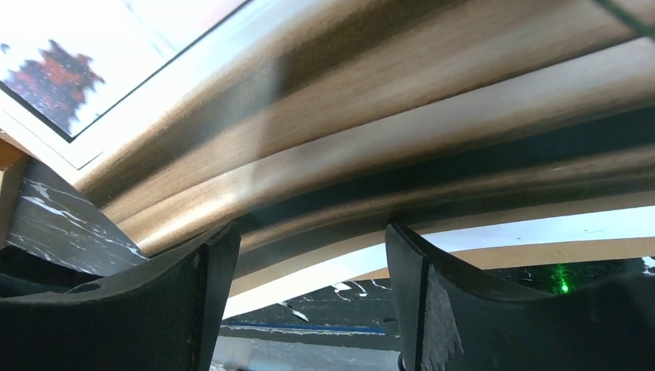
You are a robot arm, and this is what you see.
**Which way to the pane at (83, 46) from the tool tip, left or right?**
left

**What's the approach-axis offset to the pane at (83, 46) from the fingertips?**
approx. 1.1 inches

